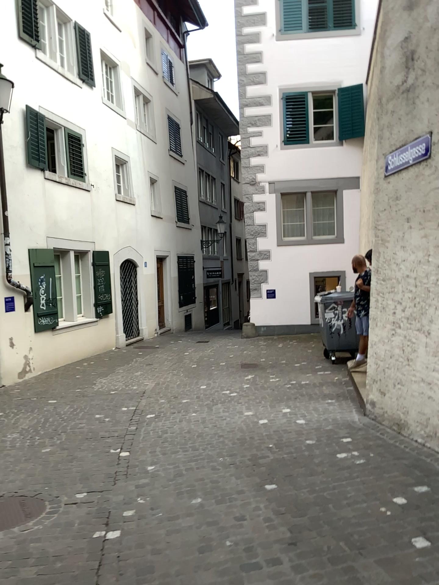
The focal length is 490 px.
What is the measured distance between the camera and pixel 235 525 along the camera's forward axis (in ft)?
10.1

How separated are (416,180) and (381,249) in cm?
76

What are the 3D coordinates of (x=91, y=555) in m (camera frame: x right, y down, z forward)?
(-0.75, 1.58, 2.85)

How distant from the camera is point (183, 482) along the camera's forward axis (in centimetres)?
393

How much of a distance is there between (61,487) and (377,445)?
9.18 feet

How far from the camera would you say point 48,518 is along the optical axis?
3344 millimetres

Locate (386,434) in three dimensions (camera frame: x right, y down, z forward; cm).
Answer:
(165, 146, 478)

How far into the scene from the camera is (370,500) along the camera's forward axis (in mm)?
3305

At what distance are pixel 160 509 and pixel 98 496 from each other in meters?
0.62

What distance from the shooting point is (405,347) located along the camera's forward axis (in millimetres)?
4520

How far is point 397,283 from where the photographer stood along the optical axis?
466cm

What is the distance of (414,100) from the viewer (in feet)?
14.6

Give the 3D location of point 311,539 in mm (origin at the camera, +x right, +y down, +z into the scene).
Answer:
(537, 1472, 2820)

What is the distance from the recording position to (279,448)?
15.2 feet

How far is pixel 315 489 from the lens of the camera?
11.7ft
